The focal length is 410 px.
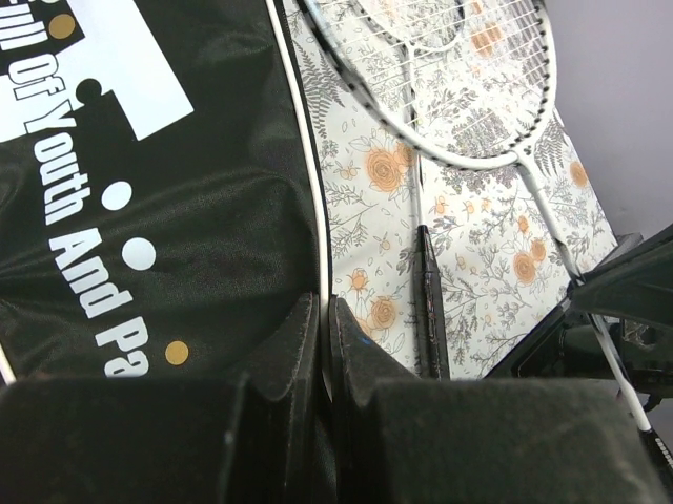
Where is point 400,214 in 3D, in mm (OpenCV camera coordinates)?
(71, -41, 408)

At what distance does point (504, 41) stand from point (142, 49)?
558 mm

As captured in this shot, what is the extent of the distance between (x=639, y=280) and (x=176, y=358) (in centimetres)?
25.6

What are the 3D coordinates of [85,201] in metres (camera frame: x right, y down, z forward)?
(-0.095, -0.021, 0.160)

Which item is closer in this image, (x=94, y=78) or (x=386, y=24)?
(x=94, y=78)

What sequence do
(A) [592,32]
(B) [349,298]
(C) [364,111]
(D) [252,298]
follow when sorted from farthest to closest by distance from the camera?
(A) [592,32]
(C) [364,111]
(B) [349,298]
(D) [252,298]

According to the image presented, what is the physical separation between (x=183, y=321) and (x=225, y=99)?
0.092m

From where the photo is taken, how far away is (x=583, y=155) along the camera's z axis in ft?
2.136

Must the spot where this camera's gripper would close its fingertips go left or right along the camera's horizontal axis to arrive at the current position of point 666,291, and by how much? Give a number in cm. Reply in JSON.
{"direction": "right", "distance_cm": 19.7}

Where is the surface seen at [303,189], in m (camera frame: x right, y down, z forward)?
(-0.009, -0.025, 0.158)

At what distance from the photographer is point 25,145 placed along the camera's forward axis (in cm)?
16.2

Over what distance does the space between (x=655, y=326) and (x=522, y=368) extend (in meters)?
0.220

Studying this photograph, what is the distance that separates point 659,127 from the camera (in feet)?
1.862

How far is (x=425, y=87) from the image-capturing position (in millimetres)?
467

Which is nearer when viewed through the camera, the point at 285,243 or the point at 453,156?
the point at 285,243

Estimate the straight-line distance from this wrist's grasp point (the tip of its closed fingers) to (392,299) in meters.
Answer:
0.242

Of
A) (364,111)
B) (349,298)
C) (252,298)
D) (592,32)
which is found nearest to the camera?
(252,298)

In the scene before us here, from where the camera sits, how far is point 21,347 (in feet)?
0.494

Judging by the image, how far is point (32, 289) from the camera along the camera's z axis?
15.4cm

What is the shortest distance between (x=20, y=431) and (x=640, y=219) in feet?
2.592

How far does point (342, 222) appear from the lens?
37.2 cm

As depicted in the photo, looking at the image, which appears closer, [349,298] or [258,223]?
[258,223]

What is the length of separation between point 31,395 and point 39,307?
0.482ft

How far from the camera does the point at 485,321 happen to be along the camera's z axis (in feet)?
1.437

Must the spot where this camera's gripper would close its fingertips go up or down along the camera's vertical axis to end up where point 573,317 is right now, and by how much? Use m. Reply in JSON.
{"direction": "down", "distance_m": 0.059}

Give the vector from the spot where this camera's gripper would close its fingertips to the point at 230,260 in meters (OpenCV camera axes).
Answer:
(-0.036, -0.016, 0.010)

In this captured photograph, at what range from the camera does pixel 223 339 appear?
0.510ft
